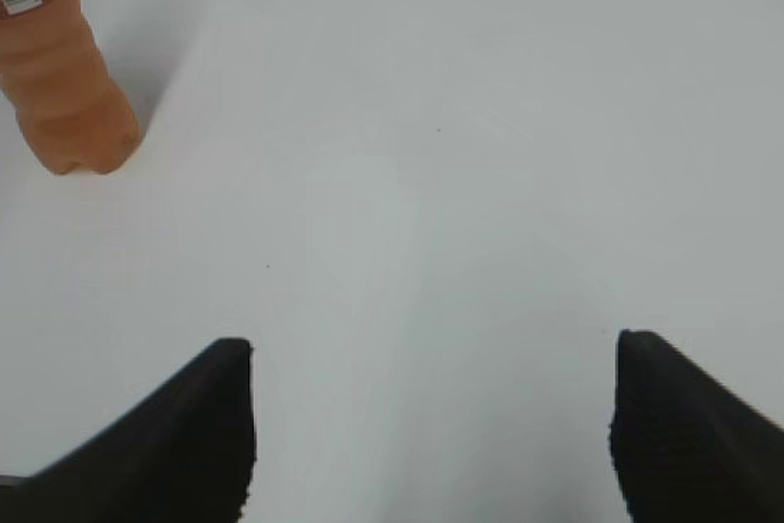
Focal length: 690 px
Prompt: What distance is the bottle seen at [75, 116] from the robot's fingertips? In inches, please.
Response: Around 14 in.

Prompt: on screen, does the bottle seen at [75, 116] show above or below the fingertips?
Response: Above.

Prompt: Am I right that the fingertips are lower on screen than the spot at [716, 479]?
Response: No.

